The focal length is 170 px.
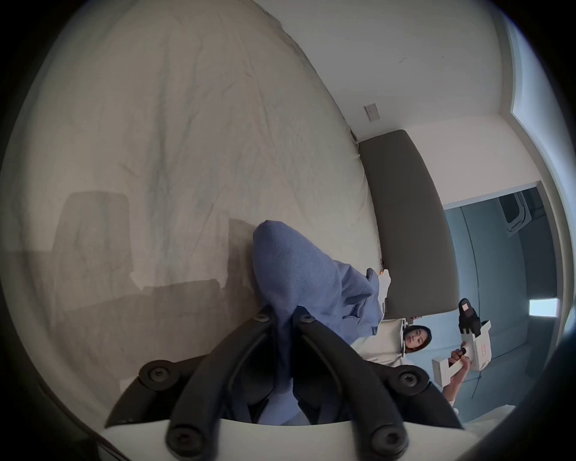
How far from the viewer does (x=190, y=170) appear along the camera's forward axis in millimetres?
98

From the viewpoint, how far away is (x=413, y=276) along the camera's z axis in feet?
2.77

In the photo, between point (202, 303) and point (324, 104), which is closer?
point (202, 303)

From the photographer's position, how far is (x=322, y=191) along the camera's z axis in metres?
0.29

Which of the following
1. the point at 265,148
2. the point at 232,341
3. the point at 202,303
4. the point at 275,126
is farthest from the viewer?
the point at 275,126

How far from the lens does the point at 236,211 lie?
12.8cm

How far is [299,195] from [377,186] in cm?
120.7

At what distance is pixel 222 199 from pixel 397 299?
1133 millimetres

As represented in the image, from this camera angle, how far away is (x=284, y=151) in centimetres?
20.4

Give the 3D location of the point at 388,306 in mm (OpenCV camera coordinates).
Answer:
(626, 470, 892)

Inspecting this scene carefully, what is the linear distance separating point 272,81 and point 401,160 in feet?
4.28

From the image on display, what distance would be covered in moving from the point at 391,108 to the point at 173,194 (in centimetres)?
168.0

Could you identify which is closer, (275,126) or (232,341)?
(232,341)

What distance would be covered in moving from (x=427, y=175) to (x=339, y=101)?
89.0 centimetres

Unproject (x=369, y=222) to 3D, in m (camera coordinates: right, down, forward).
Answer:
(0.382, -0.042, 0.748)

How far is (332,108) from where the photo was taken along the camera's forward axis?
777 mm

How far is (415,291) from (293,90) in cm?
114.2

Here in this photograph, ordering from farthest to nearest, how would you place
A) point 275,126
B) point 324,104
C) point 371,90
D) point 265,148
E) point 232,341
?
point 371,90, point 324,104, point 275,126, point 265,148, point 232,341

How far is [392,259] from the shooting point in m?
0.96

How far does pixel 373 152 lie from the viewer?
127.4 centimetres

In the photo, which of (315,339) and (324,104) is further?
(324,104)

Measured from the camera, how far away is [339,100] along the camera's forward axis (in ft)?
3.49

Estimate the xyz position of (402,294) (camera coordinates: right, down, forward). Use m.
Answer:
(0.701, 0.391, 0.857)
